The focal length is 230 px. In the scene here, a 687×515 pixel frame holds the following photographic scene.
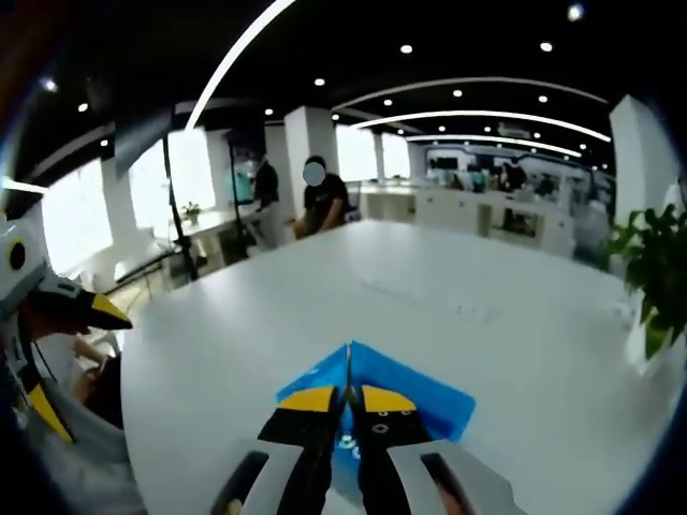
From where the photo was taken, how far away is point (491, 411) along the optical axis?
19.8 cm

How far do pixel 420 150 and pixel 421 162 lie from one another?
0.356 meters

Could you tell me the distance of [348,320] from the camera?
0.406m

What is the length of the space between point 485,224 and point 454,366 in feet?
9.442

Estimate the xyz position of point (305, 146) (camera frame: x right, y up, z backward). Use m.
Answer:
(-0.690, 2.175, -3.355)

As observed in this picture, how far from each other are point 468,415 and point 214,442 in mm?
282

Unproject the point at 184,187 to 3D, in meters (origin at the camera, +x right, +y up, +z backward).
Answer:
(-2.829, 1.535, -3.003)

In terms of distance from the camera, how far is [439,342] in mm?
326

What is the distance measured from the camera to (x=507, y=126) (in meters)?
3.267

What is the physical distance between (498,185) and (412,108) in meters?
2.535

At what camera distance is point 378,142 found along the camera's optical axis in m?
5.000

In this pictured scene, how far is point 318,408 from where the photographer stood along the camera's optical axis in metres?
0.078

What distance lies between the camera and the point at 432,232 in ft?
2.964

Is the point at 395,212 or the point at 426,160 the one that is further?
the point at 426,160

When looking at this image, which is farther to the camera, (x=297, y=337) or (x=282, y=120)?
(x=282, y=120)

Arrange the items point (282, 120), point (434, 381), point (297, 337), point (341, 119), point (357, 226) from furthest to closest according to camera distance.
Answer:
point (341, 119)
point (282, 120)
point (357, 226)
point (297, 337)
point (434, 381)

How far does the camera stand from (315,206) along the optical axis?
2.184 metres
